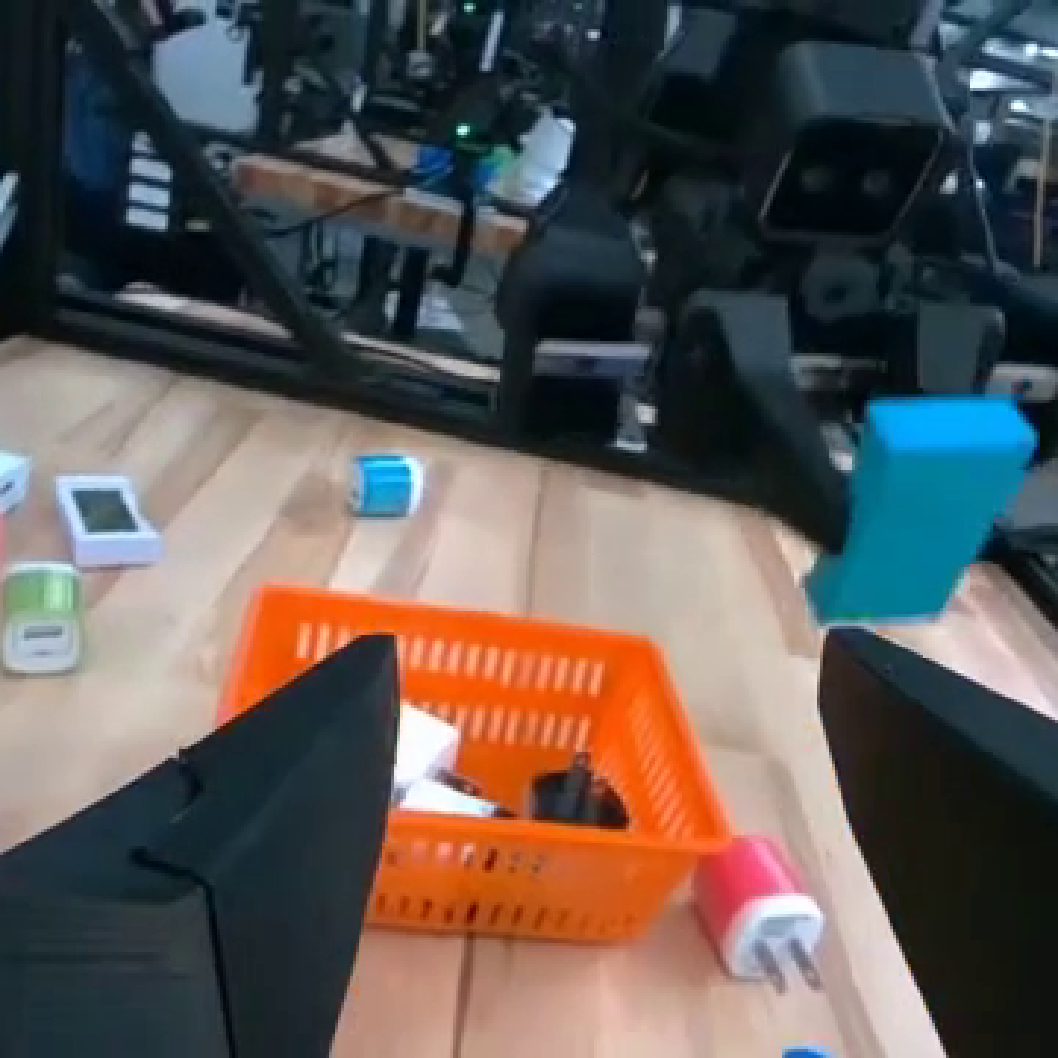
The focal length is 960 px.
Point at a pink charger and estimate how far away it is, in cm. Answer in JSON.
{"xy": [759, 912], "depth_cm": 30.4}
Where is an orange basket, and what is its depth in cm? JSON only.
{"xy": [551, 692], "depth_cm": 37.5}
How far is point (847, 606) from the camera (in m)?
0.24
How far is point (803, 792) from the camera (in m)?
0.41
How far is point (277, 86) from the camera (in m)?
1.96
